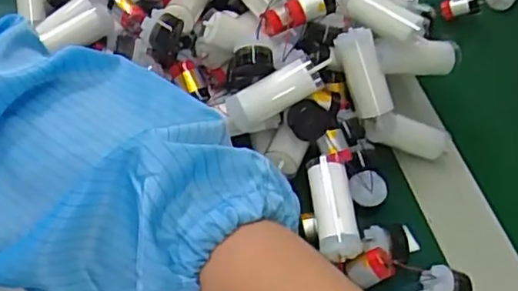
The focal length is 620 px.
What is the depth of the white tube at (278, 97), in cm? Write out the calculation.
Endpoints: (227, 123), (317, 72)
Actual size ≈ 5.6 cm
Apparent size = √((317 - 227)² + (123 - 72)²) = 103 px
Distance from the camera = focal length × actual size / apparent size = 620 × 5.6 / 103 = 33.7 cm
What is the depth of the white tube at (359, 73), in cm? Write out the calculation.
Endpoints: (349, 29), (376, 118)
Actual size ≈ 5.4 cm
Apparent size = √((376 - 349)² + (118 - 29)²) = 93 px
Distance from the camera = focal length × actual size / apparent size = 620 × 5.4 / 93 = 36.0 cm
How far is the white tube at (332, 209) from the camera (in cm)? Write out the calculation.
Endpoints: (320, 156), (344, 261)
Actual size ≈ 5.6 cm
Apparent size = √((344 - 320)² + (261 - 156)²) = 108 px
Distance from the camera = focal length × actual size / apparent size = 620 × 5.6 / 108 = 32.1 cm
